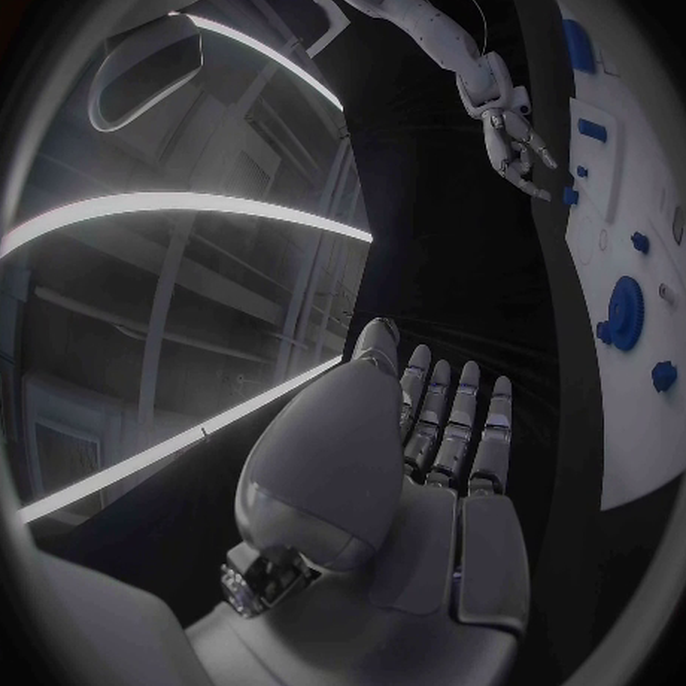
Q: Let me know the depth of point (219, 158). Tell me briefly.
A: 1.51 m.
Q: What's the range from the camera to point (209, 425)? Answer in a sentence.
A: Point (209, 425) sits about 1.26 m away.
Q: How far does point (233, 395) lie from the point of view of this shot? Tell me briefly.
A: About 2.28 m.
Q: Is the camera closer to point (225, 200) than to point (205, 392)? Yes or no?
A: Yes.
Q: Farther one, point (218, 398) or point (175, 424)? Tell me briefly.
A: Point (218, 398), I'd say.
